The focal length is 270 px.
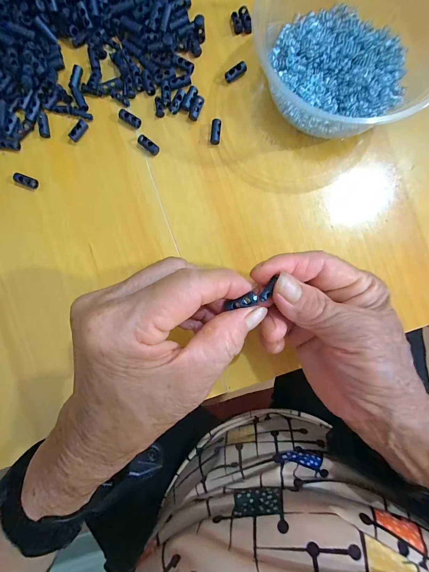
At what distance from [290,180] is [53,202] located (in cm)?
20.3

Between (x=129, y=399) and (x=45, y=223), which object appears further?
(x=45, y=223)

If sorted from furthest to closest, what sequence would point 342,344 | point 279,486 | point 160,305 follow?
point 279,486, point 342,344, point 160,305

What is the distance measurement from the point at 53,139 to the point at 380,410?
0.317 metres

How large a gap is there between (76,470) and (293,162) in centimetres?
25.9

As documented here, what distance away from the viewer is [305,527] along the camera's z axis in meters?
0.185

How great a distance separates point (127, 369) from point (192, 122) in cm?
21.1

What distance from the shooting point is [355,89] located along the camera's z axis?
0.684 ft

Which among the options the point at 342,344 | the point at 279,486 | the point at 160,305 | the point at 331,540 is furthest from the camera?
the point at 279,486

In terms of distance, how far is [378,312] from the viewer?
15.9 centimetres

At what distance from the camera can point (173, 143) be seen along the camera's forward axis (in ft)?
0.768

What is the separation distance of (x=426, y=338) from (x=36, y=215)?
896 mm

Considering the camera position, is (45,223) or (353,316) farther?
(45,223)

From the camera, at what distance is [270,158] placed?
23.2 centimetres

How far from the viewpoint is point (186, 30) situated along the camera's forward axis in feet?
0.752

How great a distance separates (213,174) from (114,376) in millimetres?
182

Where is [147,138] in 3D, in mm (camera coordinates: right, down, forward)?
(-56, -124, 230)

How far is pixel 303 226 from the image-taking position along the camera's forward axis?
0.231 meters

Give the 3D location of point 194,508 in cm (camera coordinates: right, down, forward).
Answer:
(-1.7, 19.0, 23.4)

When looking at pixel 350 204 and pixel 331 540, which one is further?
pixel 350 204

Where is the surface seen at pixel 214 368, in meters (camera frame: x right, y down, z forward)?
(0.000, 0.042, 0.139)

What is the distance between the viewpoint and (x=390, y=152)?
0.755ft

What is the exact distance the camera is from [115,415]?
0.414 feet
